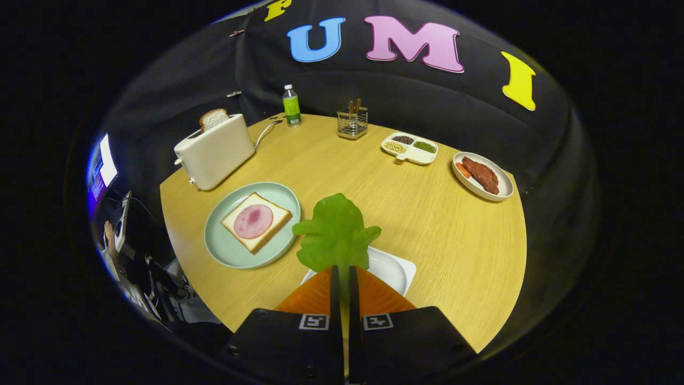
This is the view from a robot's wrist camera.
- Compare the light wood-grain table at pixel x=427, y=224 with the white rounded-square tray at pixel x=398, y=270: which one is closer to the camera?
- The white rounded-square tray
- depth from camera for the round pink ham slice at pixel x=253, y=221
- 26.0 cm
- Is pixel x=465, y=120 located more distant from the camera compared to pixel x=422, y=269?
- Yes
